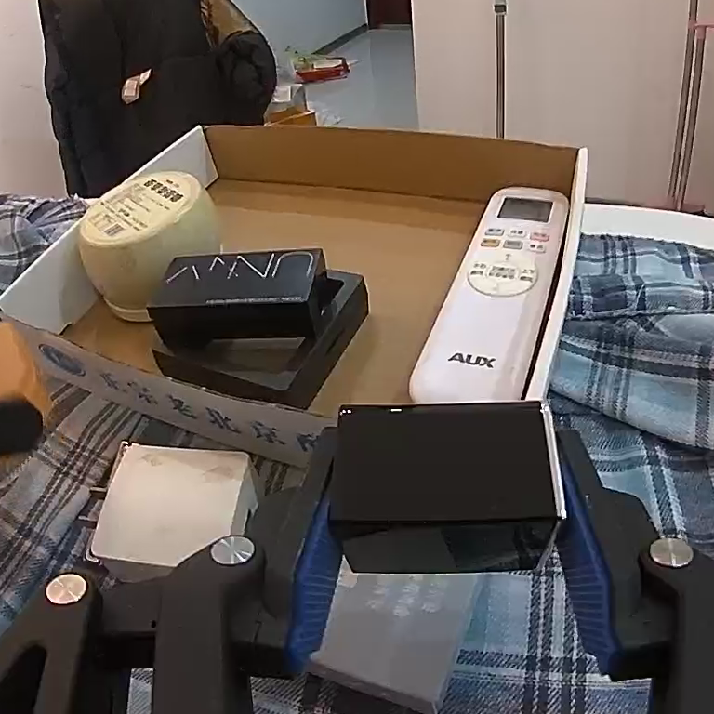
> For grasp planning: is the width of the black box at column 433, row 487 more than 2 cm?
yes
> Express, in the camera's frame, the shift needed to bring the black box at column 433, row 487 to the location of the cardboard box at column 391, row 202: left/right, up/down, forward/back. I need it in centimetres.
left: 2.7 cm, up: 8.6 cm and forward: 21.9 cm
